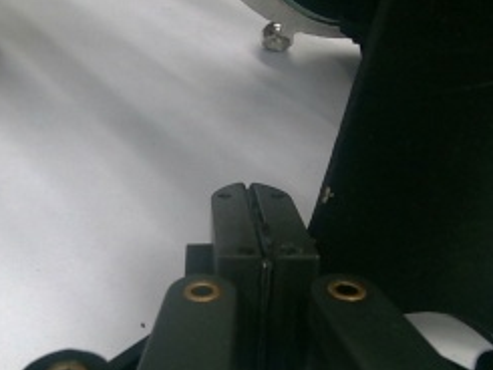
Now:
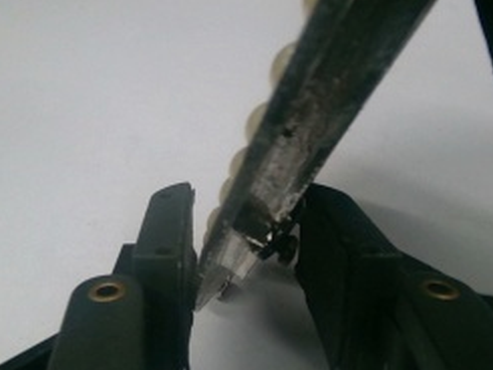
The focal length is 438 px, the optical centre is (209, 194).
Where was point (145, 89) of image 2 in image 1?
out of view
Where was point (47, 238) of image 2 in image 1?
[117, 6]
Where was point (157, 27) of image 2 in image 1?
out of view
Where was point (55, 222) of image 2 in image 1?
out of view
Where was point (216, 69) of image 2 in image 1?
out of view
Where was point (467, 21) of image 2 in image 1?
out of view
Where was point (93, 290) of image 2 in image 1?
on the gripper
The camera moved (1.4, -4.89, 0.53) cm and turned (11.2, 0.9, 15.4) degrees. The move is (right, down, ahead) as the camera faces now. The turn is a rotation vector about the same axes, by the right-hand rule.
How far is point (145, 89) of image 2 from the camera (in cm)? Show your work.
Match in image 1: out of view, so can't triangulate
Depth by eye ≈ 26.3 cm
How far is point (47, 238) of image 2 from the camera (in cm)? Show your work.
Match in image 1: (117, 6)
Lens distortion: small
With the camera's turn undone = (117, 6) rotated by (-11.2, -0.9, -15.4) degrees = (82, 129)
Parallax in y = 129 − 238 = -109 px
Pixels from centre = 129 − 194 = -65 px
Depth = (focal length × move down − pixels from centre × move ahead) ÷ parallax = (438 × (-4.89) − (-65) × 0.53) ÷ (-109) = (-2141.82 − (-34.45)) ÷ (-109) = -2107.37 ÷ (-109) = 19.3 cm
